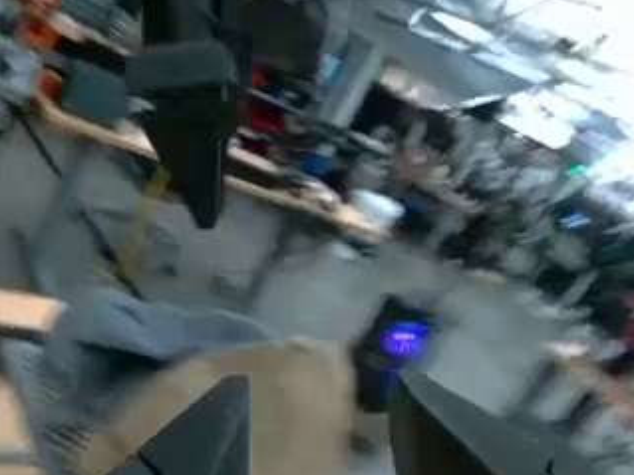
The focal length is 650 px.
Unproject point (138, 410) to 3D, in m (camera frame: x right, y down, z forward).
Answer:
(-0.127, 0.122, 0.435)

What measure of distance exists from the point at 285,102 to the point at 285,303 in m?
2.490

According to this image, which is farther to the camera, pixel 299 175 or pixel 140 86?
pixel 299 175

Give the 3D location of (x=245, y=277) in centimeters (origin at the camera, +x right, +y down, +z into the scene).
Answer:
(-43.0, 23.6, 372.6)

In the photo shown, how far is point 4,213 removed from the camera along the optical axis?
299.4 cm

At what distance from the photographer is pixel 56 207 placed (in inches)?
108.50

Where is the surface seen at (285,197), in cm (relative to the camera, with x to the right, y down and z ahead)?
(-15.1, -17.3, 287.2)

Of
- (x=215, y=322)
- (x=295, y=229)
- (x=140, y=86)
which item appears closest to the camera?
(x=140, y=86)

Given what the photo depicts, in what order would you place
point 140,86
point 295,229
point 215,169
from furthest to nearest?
point 295,229
point 215,169
point 140,86

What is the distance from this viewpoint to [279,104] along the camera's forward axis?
18.252 feet

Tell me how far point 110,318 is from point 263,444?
0.515 ft

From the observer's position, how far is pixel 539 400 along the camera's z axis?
2742 mm

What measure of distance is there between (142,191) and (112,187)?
0.236 m

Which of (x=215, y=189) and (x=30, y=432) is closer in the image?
(x=215, y=189)

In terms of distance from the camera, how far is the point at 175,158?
1.213ft

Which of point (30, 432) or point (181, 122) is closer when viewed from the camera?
point (181, 122)

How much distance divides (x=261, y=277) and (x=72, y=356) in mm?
2928

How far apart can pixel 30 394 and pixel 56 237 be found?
250.9cm

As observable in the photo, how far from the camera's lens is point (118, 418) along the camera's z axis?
1.437 feet

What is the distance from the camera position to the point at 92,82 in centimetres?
228.3

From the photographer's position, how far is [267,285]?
11.408 ft

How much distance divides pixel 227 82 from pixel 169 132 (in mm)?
53

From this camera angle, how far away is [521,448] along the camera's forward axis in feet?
0.250
